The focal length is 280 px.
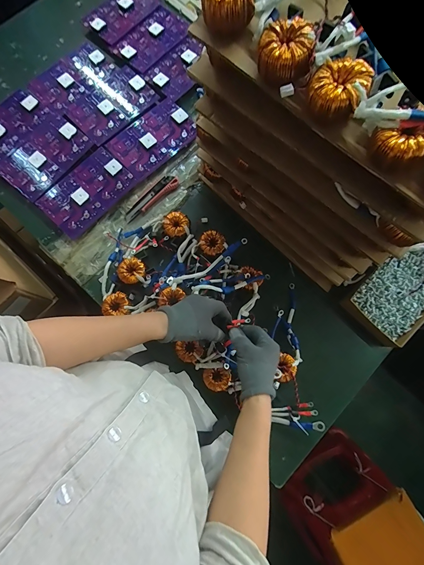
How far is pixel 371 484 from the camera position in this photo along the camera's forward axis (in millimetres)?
869

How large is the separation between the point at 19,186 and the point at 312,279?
69.8cm

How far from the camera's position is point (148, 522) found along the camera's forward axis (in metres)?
0.227

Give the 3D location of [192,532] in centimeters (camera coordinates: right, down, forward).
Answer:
(-1.9, 24.2, 26.9)

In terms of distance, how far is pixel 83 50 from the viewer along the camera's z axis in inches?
28.05

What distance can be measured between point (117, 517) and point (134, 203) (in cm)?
58.1

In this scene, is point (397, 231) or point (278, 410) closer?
point (397, 231)

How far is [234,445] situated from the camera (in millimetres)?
394

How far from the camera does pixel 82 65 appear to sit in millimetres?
698

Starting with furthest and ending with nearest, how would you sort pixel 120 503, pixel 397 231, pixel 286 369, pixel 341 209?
pixel 286 369 > pixel 341 209 > pixel 397 231 > pixel 120 503

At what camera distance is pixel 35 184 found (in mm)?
640

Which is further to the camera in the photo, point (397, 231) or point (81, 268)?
point (81, 268)

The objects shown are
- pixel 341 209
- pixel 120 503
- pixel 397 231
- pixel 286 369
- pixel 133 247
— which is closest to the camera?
pixel 120 503

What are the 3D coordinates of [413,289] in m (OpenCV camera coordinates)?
(0.425, 0.014, 0.587)

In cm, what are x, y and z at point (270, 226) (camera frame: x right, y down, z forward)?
(12.2, -11.6, 58.0)

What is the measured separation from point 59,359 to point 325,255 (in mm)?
482

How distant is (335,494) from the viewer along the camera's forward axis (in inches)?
35.43

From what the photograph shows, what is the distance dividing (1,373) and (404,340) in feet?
2.157

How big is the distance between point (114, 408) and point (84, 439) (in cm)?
6.2

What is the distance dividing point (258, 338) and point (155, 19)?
85.9cm

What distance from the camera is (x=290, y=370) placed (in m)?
0.557

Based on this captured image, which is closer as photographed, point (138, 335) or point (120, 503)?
point (120, 503)

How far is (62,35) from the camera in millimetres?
755
